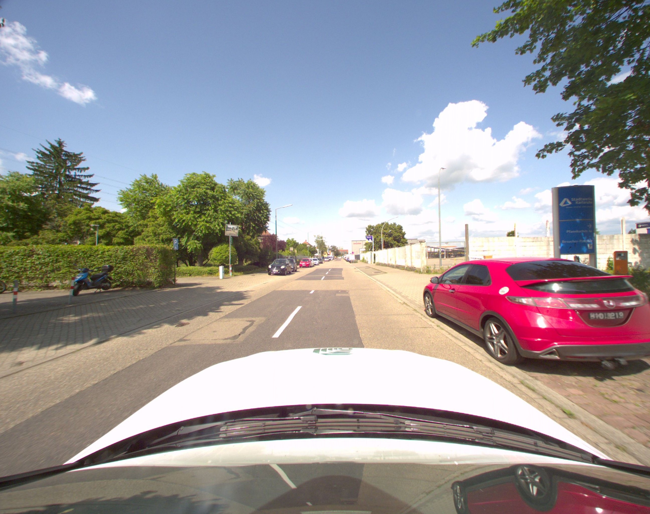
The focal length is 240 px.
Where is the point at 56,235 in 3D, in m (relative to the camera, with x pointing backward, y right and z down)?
(-21.40, -24.02, -1.79)

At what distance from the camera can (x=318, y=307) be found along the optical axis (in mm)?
7373

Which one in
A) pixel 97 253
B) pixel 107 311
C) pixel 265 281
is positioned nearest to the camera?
pixel 107 311

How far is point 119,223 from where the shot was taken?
23.3 m

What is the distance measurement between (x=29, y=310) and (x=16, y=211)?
73.0 ft

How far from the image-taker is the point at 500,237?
55.8 feet

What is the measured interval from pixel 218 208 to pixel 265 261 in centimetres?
1277

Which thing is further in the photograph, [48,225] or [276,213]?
[276,213]

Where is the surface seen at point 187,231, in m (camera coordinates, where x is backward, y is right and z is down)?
(-21.81, -12.71, -2.10)

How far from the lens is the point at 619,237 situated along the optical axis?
1571 cm

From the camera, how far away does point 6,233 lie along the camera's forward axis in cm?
1953

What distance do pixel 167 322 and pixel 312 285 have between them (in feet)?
25.2

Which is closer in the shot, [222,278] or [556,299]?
[556,299]

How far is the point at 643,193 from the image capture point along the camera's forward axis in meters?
6.60

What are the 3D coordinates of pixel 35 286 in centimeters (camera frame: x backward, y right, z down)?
(-1282, -1548, 159)

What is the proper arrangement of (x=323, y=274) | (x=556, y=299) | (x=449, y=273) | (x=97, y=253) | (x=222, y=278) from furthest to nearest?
(x=323, y=274), (x=222, y=278), (x=97, y=253), (x=449, y=273), (x=556, y=299)

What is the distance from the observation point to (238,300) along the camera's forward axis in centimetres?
923

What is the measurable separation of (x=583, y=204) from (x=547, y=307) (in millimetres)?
6602

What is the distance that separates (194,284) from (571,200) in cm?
1672

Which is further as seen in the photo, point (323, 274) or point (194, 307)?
point (323, 274)

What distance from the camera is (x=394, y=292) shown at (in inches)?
403

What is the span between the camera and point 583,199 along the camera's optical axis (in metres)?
7.09

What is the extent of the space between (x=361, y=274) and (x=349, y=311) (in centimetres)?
1520
